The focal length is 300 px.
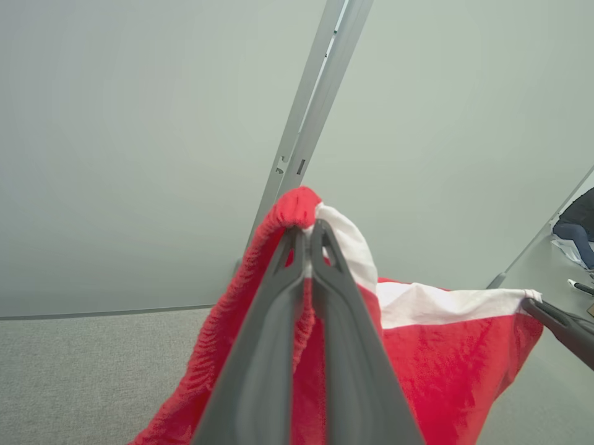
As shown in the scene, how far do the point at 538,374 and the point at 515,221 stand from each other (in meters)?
0.70

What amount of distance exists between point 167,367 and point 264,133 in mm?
404

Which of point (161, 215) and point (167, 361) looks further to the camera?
point (161, 215)

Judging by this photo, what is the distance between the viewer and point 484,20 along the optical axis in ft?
1.94

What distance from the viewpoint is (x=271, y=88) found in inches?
20.28

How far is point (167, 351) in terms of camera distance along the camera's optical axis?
13.72 inches

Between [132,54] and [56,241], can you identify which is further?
[56,241]

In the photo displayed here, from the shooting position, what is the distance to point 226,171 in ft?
1.88

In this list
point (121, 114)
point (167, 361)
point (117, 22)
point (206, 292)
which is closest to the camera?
point (167, 361)

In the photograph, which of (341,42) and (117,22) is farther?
(341,42)

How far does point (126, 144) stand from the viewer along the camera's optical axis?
480 millimetres

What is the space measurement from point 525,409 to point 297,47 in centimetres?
69.7

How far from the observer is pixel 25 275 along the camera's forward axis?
21.31 inches

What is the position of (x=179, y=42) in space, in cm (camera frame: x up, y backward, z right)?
(26.5, -42.9, -17.3)

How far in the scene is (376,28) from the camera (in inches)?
20.61

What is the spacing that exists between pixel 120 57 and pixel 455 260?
1128mm

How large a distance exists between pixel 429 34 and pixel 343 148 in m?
0.27

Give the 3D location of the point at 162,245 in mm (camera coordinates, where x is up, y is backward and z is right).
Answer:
(-46, -611, -273)

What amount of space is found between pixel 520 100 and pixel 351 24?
1.806 ft

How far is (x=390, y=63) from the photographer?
22.50 inches

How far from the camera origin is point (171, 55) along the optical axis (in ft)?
1.42

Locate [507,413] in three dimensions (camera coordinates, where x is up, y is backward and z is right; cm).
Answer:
(-28.9, -44.5, 31.7)

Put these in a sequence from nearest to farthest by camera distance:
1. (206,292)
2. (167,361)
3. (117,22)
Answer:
(167,361), (117,22), (206,292)
